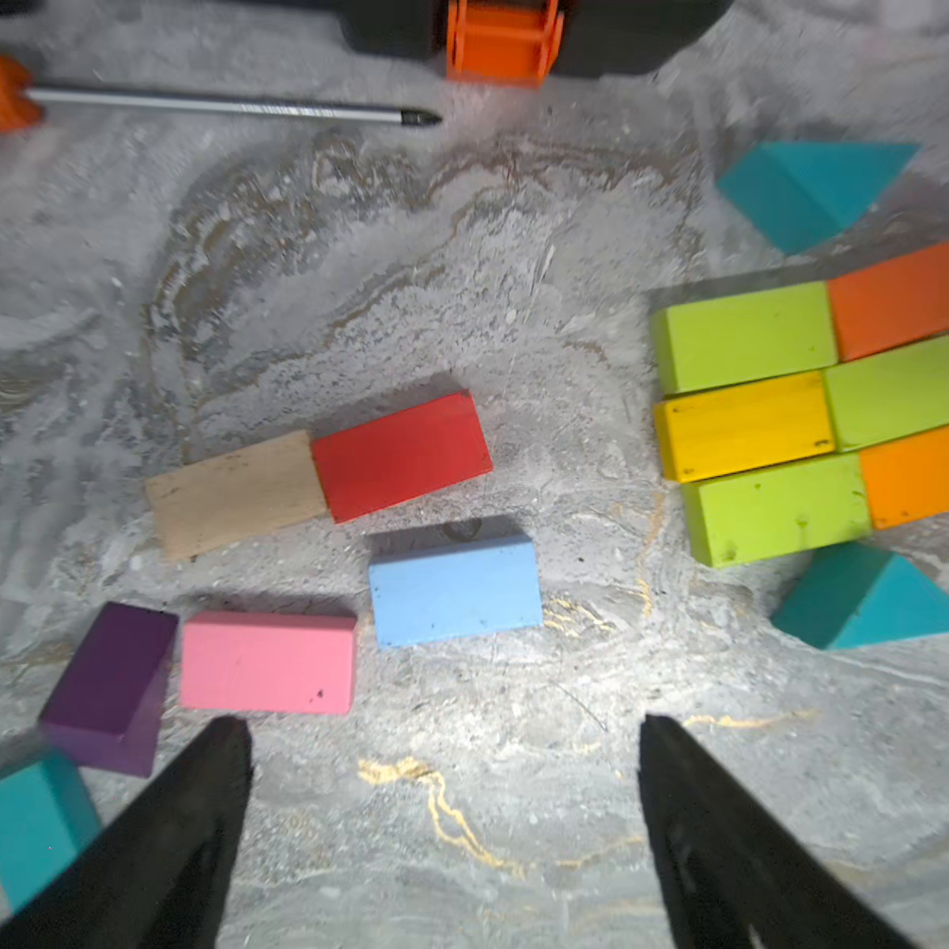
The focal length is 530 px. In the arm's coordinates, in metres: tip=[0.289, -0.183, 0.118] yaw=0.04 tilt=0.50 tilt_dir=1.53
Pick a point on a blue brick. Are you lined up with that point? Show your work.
Blue brick: at (470, 587)
Where the gripper would land: (435, 607)
Offset right in the picture ≈ 0.012 m
Offset up in the picture ≈ 0.007 m
Picture right, in the arm's axes = (cos(yaw), sin(yaw)) = (cos(0.04), sin(0.04)) = (0.999, 0.040)
Picture up, in the arm's axes = (-sin(yaw), cos(yaw)) = (-0.040, 0.999)
Move = offset right * picture right + offset up * picture up = 0.012 * (0.999, 0.040) + 0.007 * (-0.040, 0.999) = (0.012, 0.007) m
New position = tip + move = (0.289, -0.183) + (0.012, 0.007) = (0.301, -0.176) m
Distance to move = sqrt(0.012^2 + 0.007^2) = 0.014 m
Lined up (within 0.02 m)? 0.014 < 0.02, so yes
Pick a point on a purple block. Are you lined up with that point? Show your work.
Purple block: at (101, 716)
Where the gripper would land: (435, 607)
Offset right in the picture ≈ -0.111 m
Offset up in the picture ≈ -0.031 m
Picture right, in the arm's axes = (cos(yaw), sin(yaw)) = (cos(0.04), sin(0.04)) = (0.999, 0.040)
Picture up, in the arm's axes = (-sin(yaw), cos(yaw)) = (-0.040, 0.999)
Move = offset right * picture right + offset up * picture up = -0.111 * (0.999, 0.040) + (-0.031) * (-0.040, 0.999) = (-0.110, -0.035) m
New position = tip + move = (0.289, -0.183) + (-0.110, -0.035) = (0.179, -0.218) m
Distance to move = sqrt((-0.110)^2 + (-0.035)^2) = 0.115 m
Lined up (within 0.02 m)? 0.115 >= 0.02, so no
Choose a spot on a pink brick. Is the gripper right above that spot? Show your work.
Pink brick: at (259, 660)
Where the gripper would land: (435, 607)
Offset right in the picture ≈ -0.063 m
Offset up in the picture ≈ -0.018 m
Picture right, in the arm's axes = (cos(yaw), sin(yaw)) = (cos(0.04), sin(0.04)) = (0.999, 0.040)
Picture up, in the arm's axes = (-sin(yaw), cos(yaw)) = (-0.040, 0.999)
Move = offset right * picture right + offset up * picture up = -0.063 * (0.999, 0.040) + (-0.018) * (-0.040, 0.999) = (-0.062, -0.021) m
New position = tip + move = (0.289, -0.183) + (-0.062, -0.021) = (0.227, -0.204) m
Distance to move = sqrt((-0.062)^2 + (-0.021)^2) = 0.065 m
Lined up (within 0.02 m)? 0.065 >= 0.02, so no
